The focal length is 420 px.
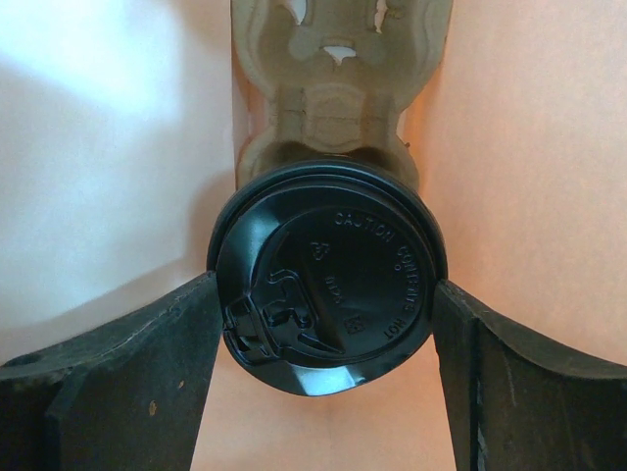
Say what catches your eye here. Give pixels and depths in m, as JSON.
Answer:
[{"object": "brown pulp tray", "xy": [329, 59], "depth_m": 0.152}, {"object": "takeout cup", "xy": [256, 211], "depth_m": 0.135}]

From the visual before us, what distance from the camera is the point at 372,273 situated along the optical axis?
0.444 feet

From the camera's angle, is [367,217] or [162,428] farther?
[367,217]

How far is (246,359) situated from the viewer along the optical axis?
14.8 cm

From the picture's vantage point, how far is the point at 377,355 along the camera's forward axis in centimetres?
14.4

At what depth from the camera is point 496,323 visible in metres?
0.095

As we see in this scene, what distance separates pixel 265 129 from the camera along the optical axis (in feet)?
0.537

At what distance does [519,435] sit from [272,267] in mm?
88

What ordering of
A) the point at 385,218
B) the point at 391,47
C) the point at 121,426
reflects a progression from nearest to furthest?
the point at 121,426 < the point at 385,218 < the point at 391,47

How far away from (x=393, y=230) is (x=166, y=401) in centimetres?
7.8

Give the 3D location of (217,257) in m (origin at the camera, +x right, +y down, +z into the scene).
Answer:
(-0.032, 0.007, 0.143)

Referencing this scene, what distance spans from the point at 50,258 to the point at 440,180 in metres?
0.173

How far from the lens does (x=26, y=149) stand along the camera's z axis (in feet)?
0.576

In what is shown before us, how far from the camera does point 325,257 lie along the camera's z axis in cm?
13.6

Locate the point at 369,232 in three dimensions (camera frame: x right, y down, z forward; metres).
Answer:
(0.018, -0.001, 0.131)

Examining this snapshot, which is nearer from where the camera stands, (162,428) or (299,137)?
(162,428)

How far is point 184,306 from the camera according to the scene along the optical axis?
11.6 centimetres

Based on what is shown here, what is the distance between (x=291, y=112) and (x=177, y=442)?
11.3 cm
